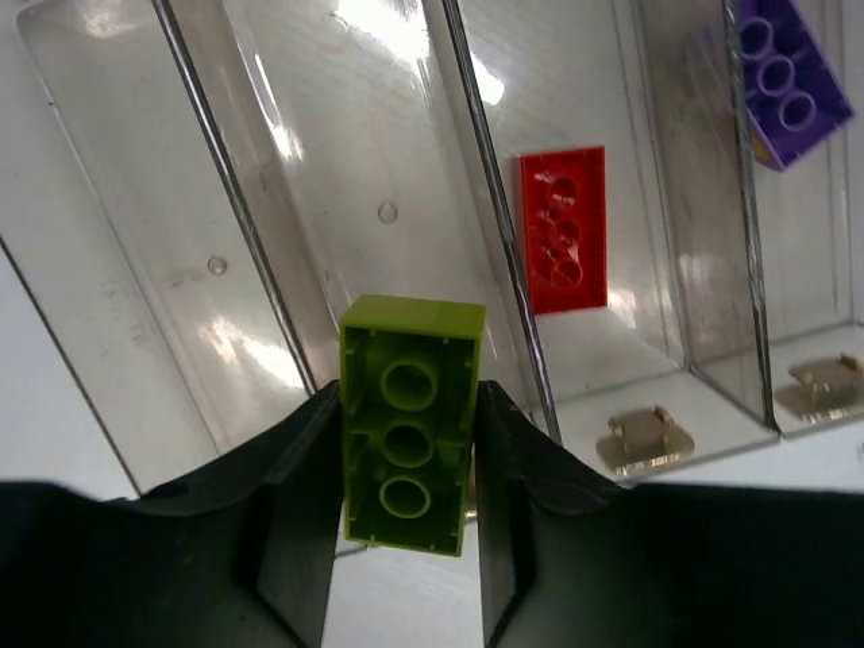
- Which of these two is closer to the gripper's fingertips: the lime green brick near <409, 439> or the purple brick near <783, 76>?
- The lime green brick.
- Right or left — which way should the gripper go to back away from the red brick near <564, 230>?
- Left.
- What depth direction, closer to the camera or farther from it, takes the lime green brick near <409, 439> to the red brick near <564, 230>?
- Farther.
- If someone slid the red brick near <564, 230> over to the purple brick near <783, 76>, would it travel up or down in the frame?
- Up.
